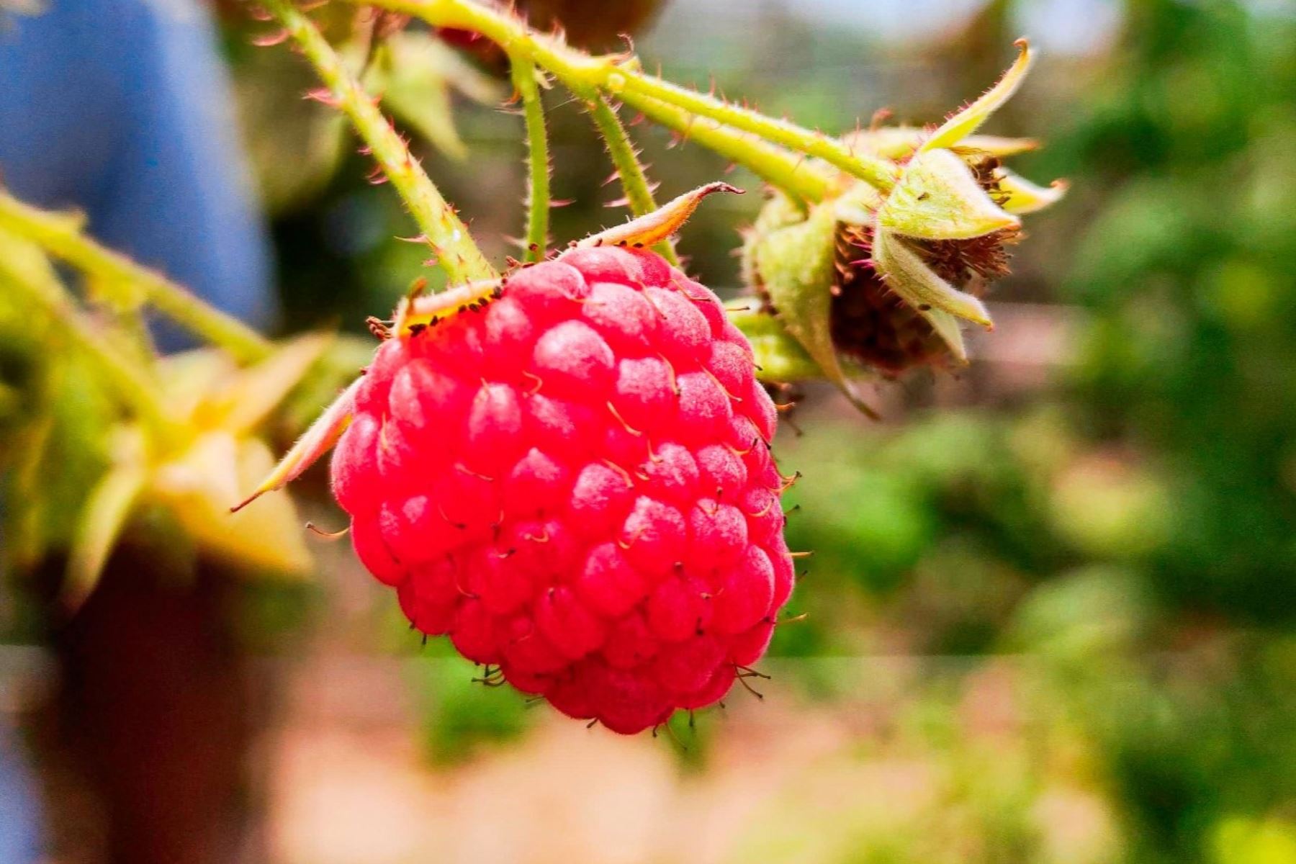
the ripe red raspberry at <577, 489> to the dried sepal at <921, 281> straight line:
2.0 cm
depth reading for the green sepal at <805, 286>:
9.4 cm
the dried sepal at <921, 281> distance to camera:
8.7 cm
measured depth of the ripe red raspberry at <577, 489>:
8.1 cm
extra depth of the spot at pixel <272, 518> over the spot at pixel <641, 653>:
4.0 cm
